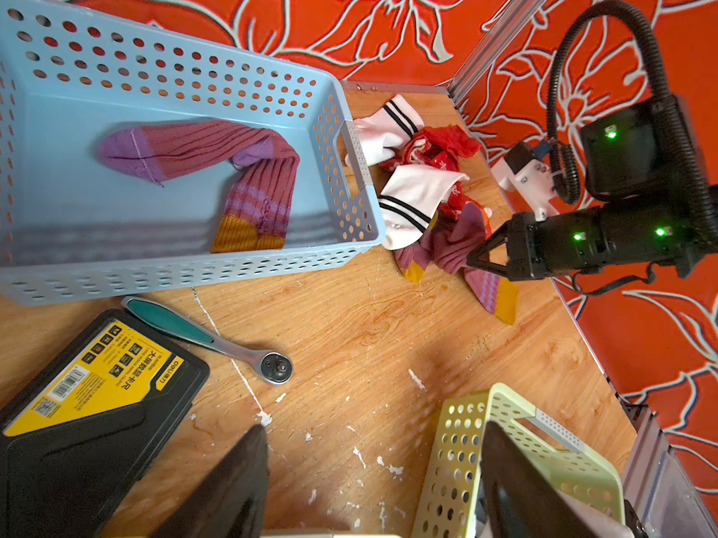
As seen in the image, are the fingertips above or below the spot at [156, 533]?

above

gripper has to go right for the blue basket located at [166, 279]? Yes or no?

no

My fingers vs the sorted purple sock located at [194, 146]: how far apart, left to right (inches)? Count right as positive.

-7.1

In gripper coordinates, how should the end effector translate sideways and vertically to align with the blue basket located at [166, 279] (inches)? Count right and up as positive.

-6.4, -1.2

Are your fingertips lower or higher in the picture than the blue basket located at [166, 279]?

lower

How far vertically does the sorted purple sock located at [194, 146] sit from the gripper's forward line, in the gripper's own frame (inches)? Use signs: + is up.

1.9

